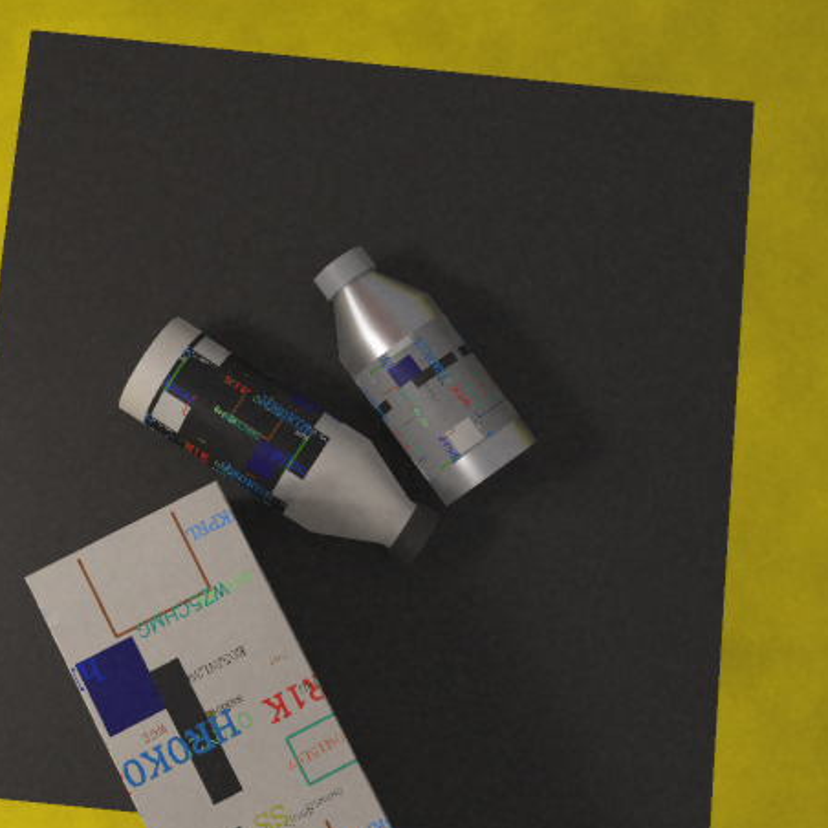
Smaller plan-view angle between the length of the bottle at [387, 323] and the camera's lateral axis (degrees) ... 54 deg
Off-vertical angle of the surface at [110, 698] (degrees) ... 90 deg
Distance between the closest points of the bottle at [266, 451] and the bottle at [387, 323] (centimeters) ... 0.6 cm
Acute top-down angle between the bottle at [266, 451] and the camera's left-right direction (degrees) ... 32 deg
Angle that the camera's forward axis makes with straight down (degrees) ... 9 deg
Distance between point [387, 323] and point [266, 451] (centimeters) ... 8.7 cm
